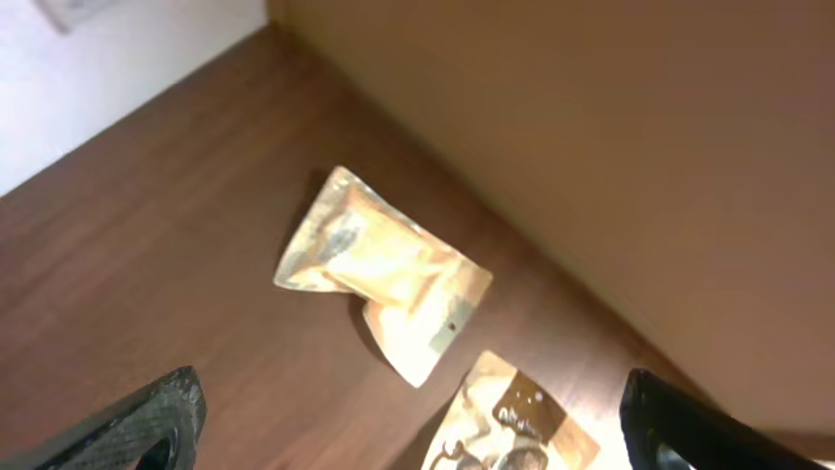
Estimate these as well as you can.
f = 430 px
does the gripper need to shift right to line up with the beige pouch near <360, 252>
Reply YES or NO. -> NO.
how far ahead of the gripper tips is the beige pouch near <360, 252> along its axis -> Around 0.351 meters forward.
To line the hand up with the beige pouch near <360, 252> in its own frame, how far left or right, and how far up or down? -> Move the gripper 0.062 meters left and 0.145 meters down.
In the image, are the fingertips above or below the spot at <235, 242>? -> In the image, the fingertips are below the spot at <235, 242>.
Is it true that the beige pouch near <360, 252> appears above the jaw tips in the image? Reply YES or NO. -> YES.
